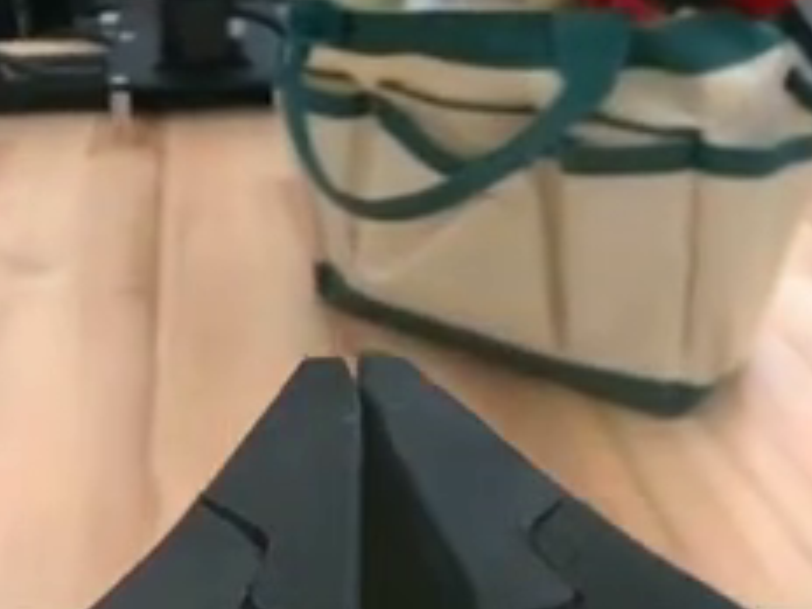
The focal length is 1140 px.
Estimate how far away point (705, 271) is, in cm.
38.1
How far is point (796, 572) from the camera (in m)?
0.34
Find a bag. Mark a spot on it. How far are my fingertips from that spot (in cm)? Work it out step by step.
Where the fingertips would meet: pixel (352, 402), depth: about 10.9 cm
Bag: pixel (558, 162), depth: about 37.6 cm
Ahead = object depth - fingertip depth = 37.6 - 10.9 = 26.7 cm
Right of the fingertips: about 9.4 cm
Down from the fingertips: about -3.4 cm
Total distance = sqrt(ahead^2 + right^2 + down^2) = sqrt(26.7^2 + 9.4^2 + (-3.4)^2) = 28.5 cm
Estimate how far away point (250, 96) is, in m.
0.75
